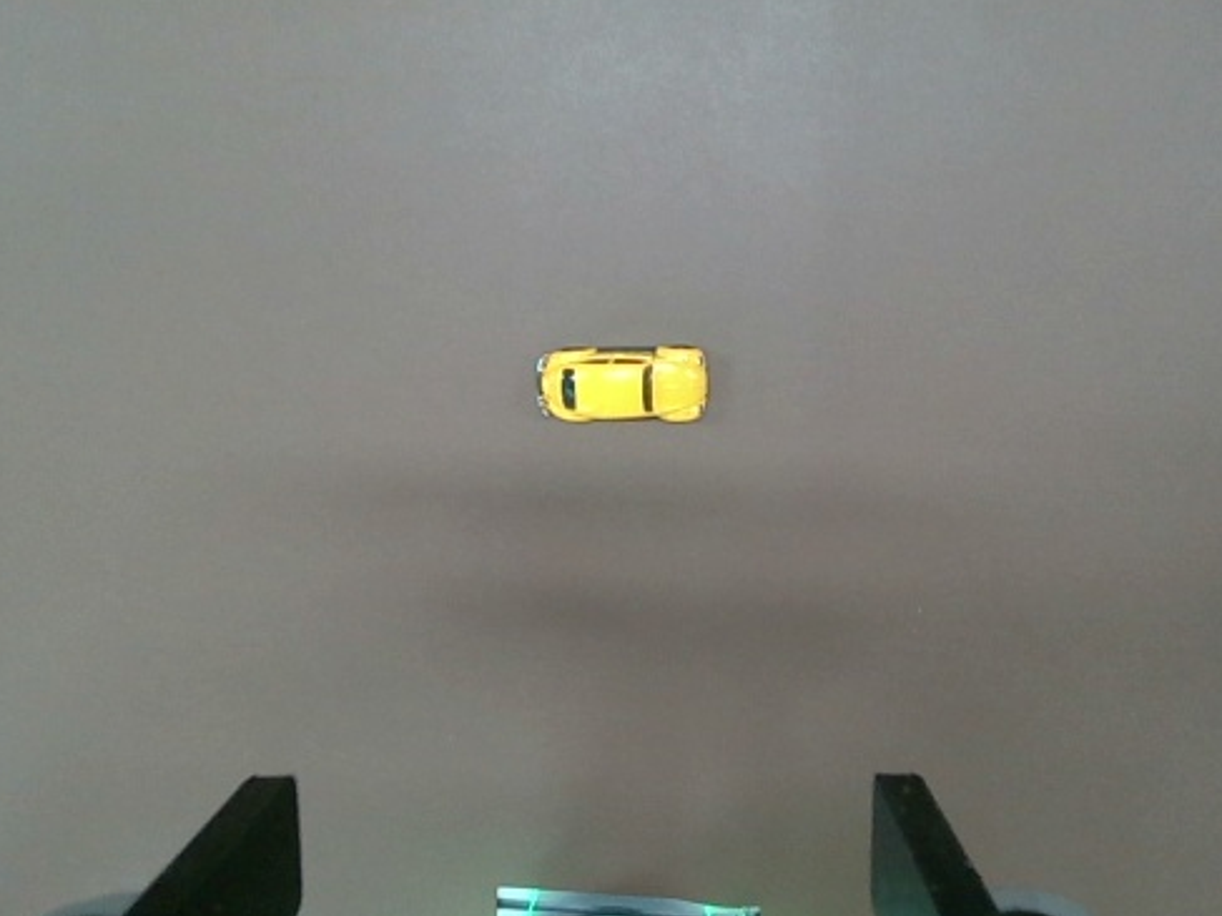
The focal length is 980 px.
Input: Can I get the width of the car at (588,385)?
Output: Maybe 46 mm.
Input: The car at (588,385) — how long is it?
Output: I'd guess 106 mm.
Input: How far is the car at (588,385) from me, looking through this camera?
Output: Close to 608 mm.
